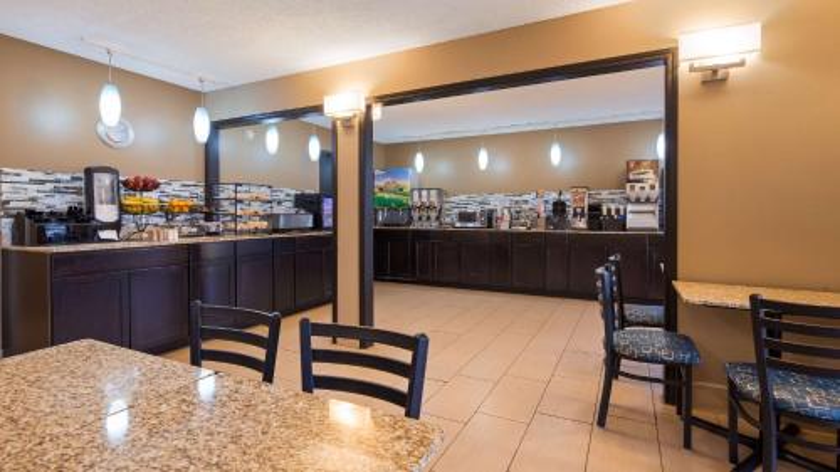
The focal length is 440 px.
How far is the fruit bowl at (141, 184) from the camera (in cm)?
420.3
